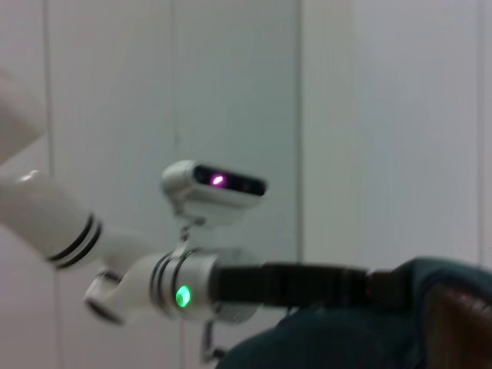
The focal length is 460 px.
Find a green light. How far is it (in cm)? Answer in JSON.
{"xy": [183, 295], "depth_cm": 38.0}
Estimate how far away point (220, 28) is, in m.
1.171
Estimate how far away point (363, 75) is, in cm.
86.1
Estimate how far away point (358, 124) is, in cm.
88.9
